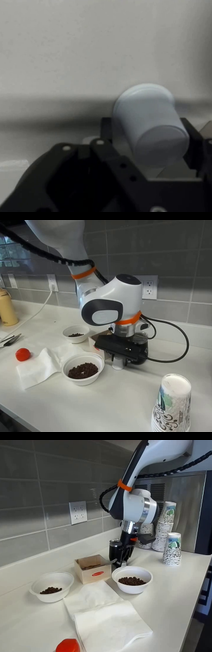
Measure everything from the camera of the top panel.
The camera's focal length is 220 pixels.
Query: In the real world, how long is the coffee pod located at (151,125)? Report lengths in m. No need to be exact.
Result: Maybe 0.06 metres.
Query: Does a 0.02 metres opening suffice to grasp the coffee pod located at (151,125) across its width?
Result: No.
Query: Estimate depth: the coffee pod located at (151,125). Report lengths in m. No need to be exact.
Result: About 0.14 metres from the camera.
